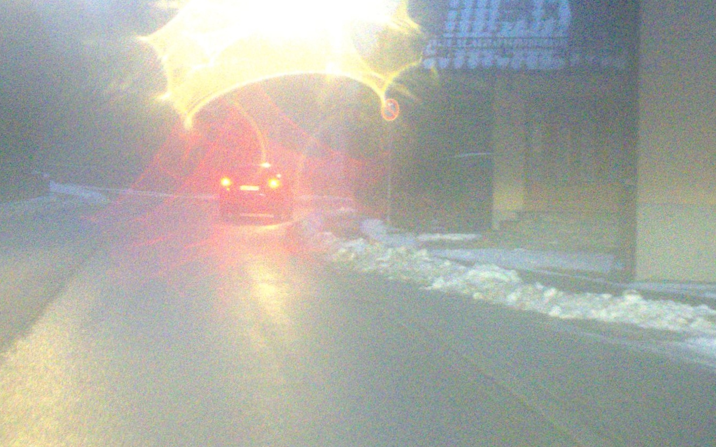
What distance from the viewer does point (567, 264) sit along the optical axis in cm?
2615

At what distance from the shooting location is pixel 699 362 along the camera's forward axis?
1468 centimetres

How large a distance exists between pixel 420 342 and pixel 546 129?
649 inches

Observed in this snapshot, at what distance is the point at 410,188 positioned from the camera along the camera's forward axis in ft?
118

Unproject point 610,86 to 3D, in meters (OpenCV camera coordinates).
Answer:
(4.36, -2.34, 31.82)

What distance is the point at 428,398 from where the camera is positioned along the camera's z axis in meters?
12.3

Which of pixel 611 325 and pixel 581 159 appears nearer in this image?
pixel 611 325

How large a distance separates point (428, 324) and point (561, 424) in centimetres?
688

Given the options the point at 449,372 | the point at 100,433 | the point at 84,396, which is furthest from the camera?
the point at 449,372

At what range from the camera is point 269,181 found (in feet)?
160

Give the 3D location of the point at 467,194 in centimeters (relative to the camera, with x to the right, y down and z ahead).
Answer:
(217, -58, 3647)

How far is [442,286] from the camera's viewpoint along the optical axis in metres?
23.3

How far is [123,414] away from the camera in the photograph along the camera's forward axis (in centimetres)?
1146

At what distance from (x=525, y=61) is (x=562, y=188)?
2.90 metres

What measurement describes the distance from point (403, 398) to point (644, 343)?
440cm

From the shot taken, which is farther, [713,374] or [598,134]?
[598,134]

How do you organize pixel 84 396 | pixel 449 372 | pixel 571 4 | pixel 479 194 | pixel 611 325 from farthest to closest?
1. pixel 479 194
2. pixel 571 4
3. pixel 611 325
4. pixel 449 372
5. pixel 84 396

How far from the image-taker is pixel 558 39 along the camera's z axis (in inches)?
1198

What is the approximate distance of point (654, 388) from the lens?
1343cm

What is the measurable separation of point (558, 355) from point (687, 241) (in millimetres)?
8324

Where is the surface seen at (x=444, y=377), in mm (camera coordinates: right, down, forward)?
(634, 1129, 13608)

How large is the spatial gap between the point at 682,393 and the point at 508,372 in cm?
164
